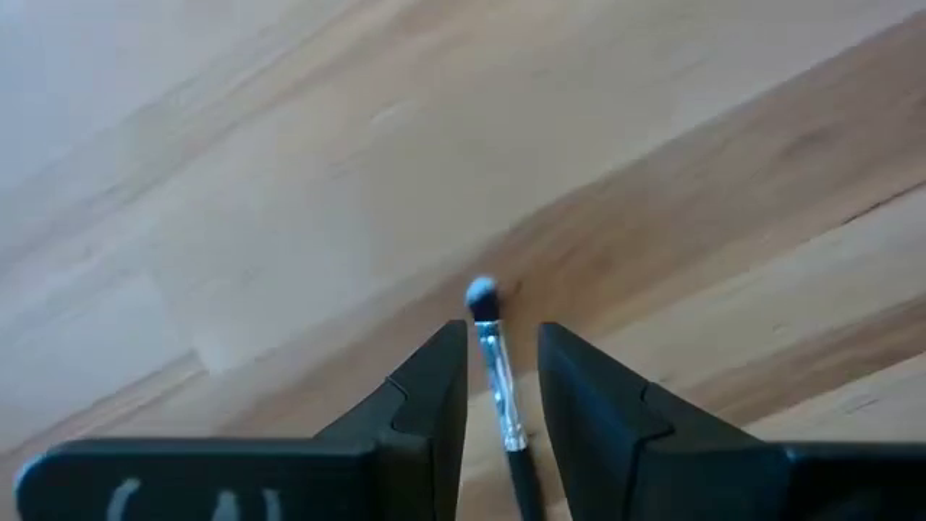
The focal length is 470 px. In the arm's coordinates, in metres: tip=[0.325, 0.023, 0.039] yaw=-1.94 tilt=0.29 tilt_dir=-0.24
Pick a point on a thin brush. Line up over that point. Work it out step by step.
Thin brush: at (483, 303)
Going straight down, the gripper lands at: (504, 320)
Gap right in the image ≈ -0.006 m
Gap up in the image ≈ 0.005 m
Image right, in the arm's axes = (cos(yaw), sin(yaw)) = (cos(-1.94), sin(-1.94)) = (-0.361, -0.933)
Image up, in the arm's axes = (-sin(yaw), cos(yaw)) = (0.933, -0.361)
Move = gap right × image right + gap up × image up = -0.006 × (-0.361, -0.933) + 0.005 × (0.933, -0.361) = (0.007, 0.004) m
Target = tip + move = (0.325, 0.023) + (0.007, 0.004) = (0.332, 0.027) m
Length of the move = √(0.007² + 0.004²) = 0.008 m
Lined up to begin with (within 0.02 m)? 0.008 < 0.02, so yes
